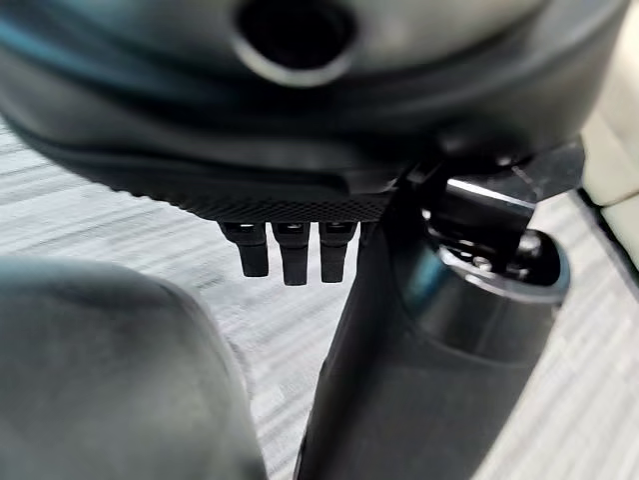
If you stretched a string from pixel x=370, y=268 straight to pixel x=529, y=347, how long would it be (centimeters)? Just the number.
3.6
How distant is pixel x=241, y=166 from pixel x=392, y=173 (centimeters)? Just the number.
3.2
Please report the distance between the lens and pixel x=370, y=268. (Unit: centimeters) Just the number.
7.2
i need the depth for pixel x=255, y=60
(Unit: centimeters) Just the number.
4.8
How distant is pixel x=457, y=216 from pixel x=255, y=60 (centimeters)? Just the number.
4.7
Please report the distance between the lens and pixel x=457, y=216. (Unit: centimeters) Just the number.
6.3
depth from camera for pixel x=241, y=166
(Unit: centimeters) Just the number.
6.2
